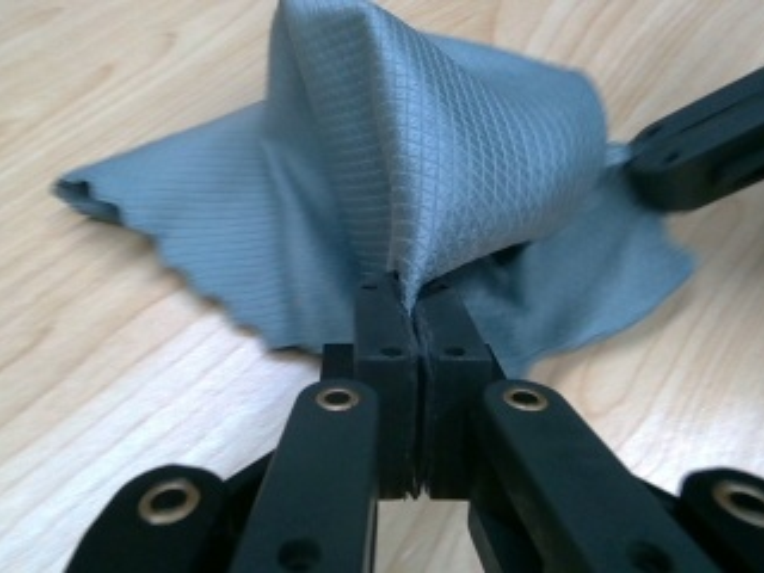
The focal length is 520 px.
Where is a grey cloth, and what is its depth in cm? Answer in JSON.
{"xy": [416, 151], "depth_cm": 9.7}
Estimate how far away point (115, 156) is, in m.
0.172
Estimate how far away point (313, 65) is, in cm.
11.9
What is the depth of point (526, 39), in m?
0.231
